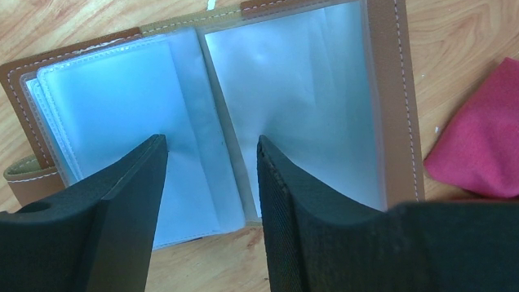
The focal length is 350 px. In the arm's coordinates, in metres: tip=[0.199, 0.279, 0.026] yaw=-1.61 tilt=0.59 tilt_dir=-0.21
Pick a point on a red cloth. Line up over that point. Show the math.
Red cloth: pixel (500, 155)
Spot straight below the gripper: (208, 142)
Gap right in the image ~ 0.123 m
Gap up in the image ~ -0.005 m
Image right, in the arm's axes = (cos(yaw), sin(yaw)) = (cos(-1.61), sin(-1.61)) = (-0.039, -0.999)
Image up, in the arm's axes = (-sin(yaw), cos(yaw)) = (0.999, -0.039)
Move = gap right * image right + gap up * image up = 0.123 * (-0.039, -0.999) + (-0.005) * (0.999, -0.039) = (-0.010, -0.123) m
New position = tip + move = (0.199, 0.279) + (-0.010, -0.123) = (0.189, 0.156) m
Distance to move = sqrt((-0.010)**2 + (-0.123)**2) = 0.123 m
Lined up already (within 0.02 m)? 0.123 >= 0.02, so no
